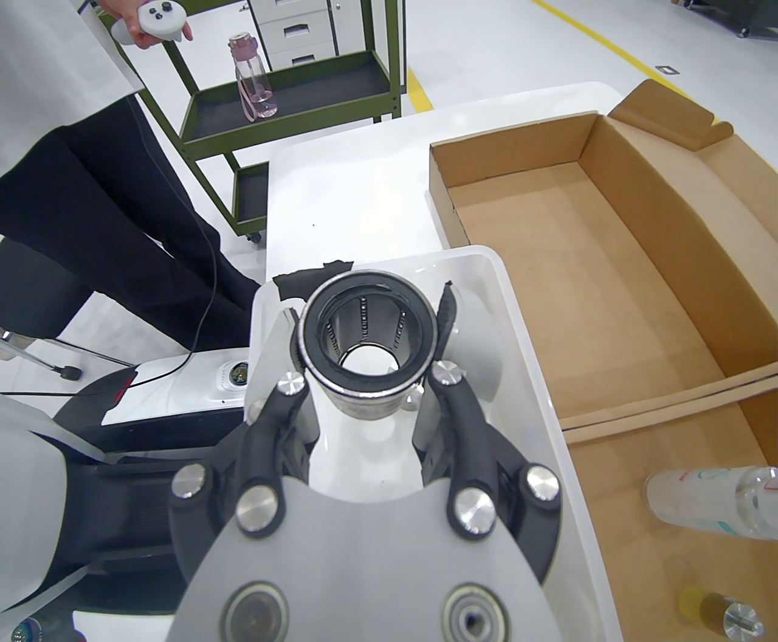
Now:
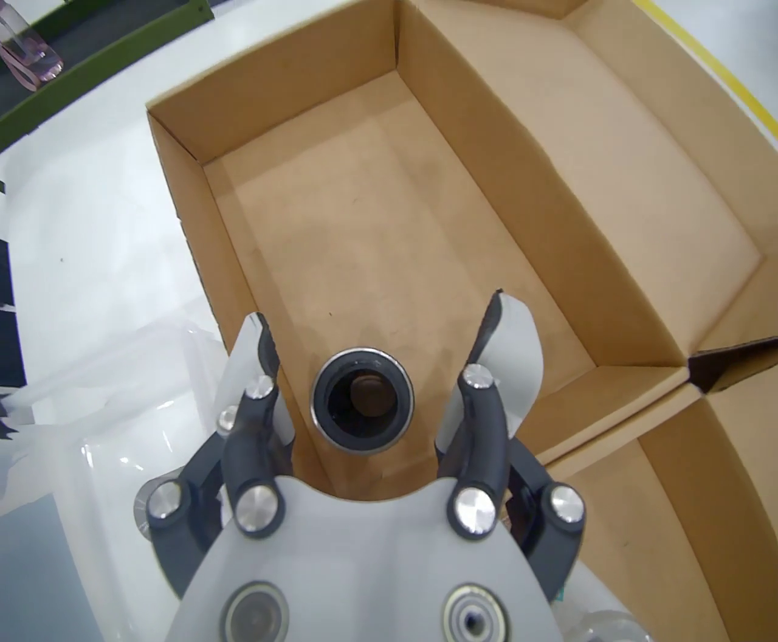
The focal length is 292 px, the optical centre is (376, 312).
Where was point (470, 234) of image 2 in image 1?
[631, 270]
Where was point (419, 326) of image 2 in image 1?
[591, 320]
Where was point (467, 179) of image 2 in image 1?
[629, 236]
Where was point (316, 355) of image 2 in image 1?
hidden
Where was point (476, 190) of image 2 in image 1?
[635, 244]
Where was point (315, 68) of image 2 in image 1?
[532, 149]
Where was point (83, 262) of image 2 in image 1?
[332, 229]
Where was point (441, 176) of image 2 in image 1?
[609, 230]
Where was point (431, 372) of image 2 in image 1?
[600, 353]
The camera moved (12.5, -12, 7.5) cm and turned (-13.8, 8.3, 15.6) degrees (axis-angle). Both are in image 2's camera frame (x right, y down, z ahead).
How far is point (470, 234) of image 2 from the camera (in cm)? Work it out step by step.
Match in image 1: (631, 270)
Lens distortion: too large to triangulate
Depth by eye ≈ 22.0 cm
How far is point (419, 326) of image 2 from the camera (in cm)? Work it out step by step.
Match in image 1: (591, 320)
Lens distortion: too large to triangulate
Depth by eye ≈ 21.1 cm
